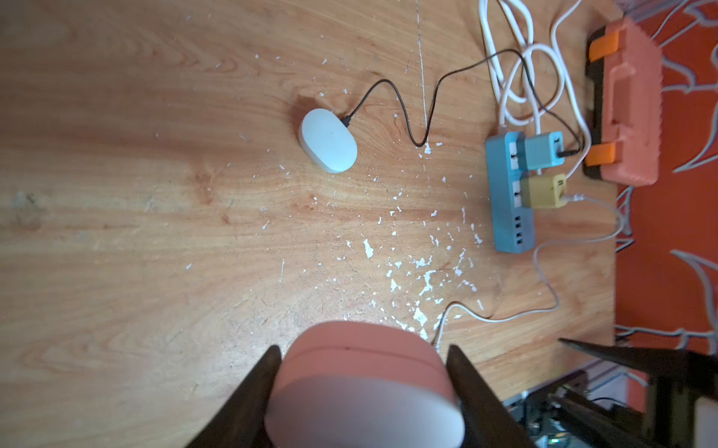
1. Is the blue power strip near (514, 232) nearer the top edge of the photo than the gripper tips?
Yes.
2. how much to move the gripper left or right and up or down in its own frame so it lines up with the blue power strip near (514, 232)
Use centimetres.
Move 20.9 centimetres right and 8.7 centimetres down.
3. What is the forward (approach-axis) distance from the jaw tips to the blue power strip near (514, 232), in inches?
The blue power strip near (514, 232): 9.4 inches.
